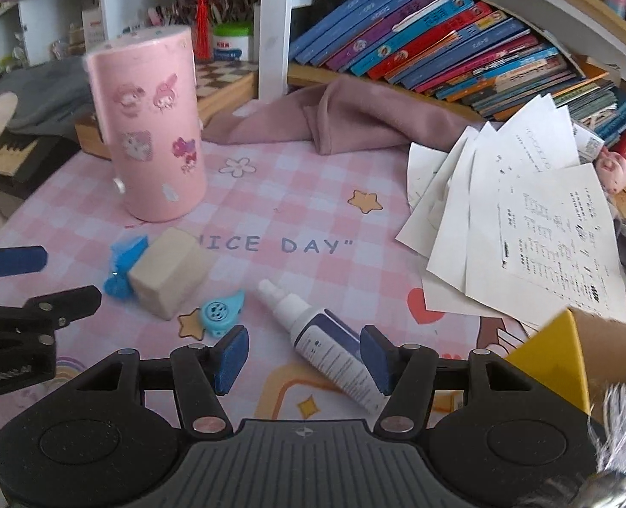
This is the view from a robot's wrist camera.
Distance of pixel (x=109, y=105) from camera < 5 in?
No

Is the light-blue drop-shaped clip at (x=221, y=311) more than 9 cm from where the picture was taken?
Yes

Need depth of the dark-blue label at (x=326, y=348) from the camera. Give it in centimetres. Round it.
18 cm

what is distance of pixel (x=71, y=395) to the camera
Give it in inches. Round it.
2 in

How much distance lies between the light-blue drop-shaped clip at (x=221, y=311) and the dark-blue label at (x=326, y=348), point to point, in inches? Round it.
3 in

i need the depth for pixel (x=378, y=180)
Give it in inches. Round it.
13 in

